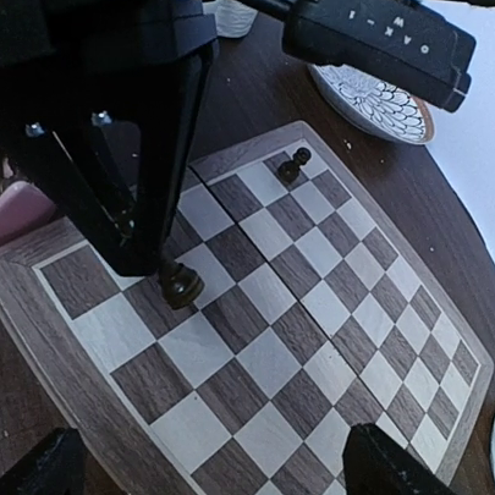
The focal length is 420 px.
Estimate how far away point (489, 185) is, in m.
0.46
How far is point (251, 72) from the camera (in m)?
0.41
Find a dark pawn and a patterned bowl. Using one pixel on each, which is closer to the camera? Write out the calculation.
Dark pawn: pixel (289, 171), depth ≈ 29.7 cm
Patterned bowl: pixel (372, 104), depth ≈ 47.1 cm
Compare the depths: 29.7 < 47.1
Closer: dark pawn
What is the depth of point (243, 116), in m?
0.36
